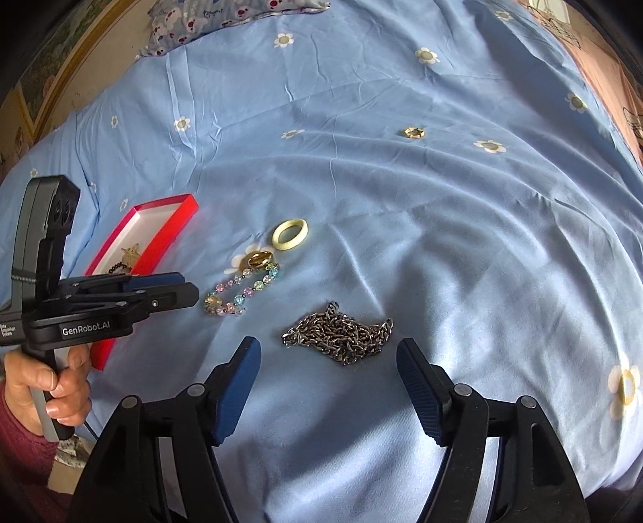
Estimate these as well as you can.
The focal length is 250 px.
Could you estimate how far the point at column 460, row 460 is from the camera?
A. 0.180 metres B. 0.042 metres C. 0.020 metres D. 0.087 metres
B
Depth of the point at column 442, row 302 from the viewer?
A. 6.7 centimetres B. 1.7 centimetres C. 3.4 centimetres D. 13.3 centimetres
D
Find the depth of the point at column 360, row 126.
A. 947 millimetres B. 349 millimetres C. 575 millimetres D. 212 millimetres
B
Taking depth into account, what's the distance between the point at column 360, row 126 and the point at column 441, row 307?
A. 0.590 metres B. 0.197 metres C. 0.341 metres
C
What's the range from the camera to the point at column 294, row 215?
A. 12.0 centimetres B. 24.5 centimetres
B
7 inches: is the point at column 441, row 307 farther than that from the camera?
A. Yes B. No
B
